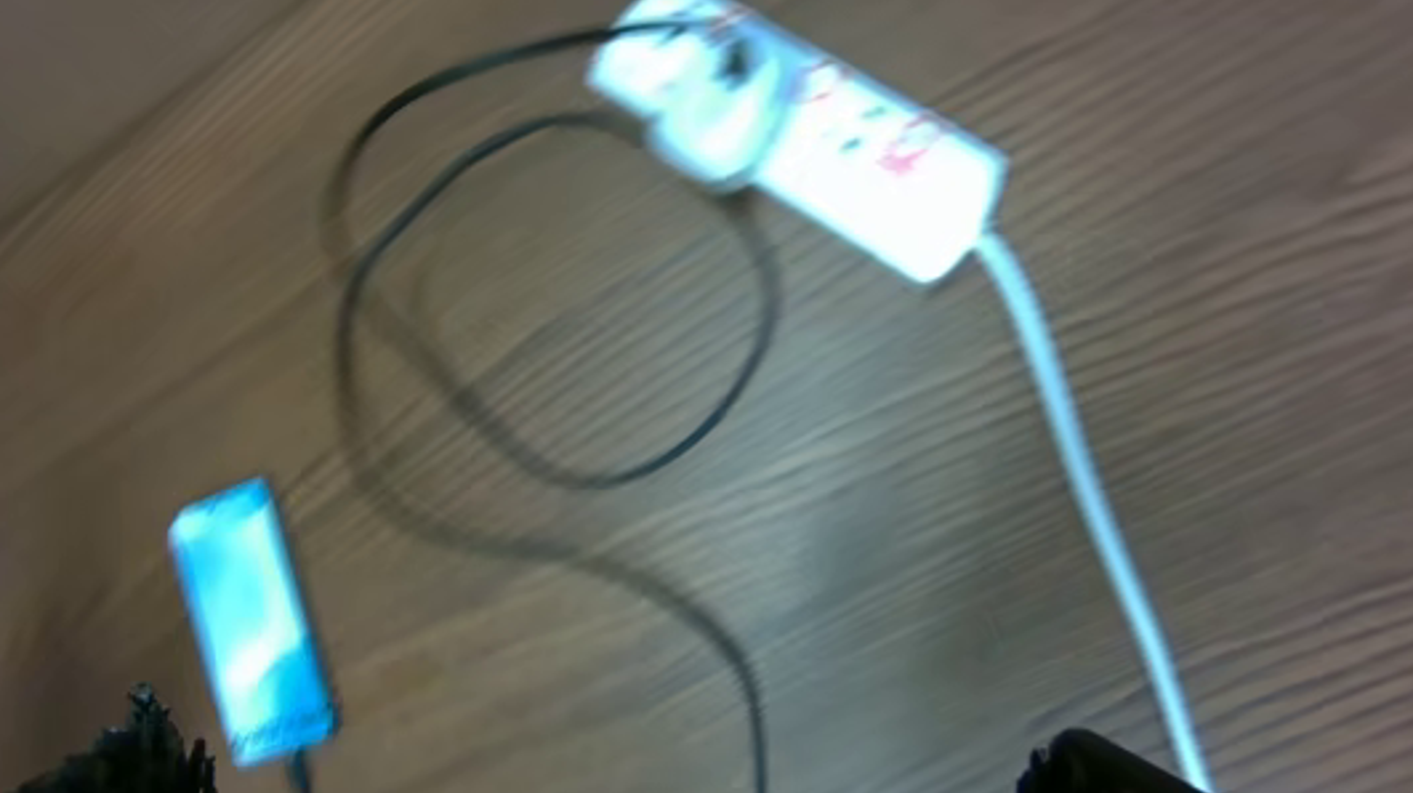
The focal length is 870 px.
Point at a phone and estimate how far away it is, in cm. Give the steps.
Pixel: (224, 533)
Opposite edges: (214, 495), (288, 751)
Size in pixels = sqrt((288 - 214)**2 + (751 - 495)**2) = 266 px
Real size ~ 15.9 cm
Depth = focal length * real size / size in pixels = 870 * 15.9 / 266 = 52.0 cm
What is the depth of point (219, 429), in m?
0.532
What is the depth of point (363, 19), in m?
0.508
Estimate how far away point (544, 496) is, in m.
0.470
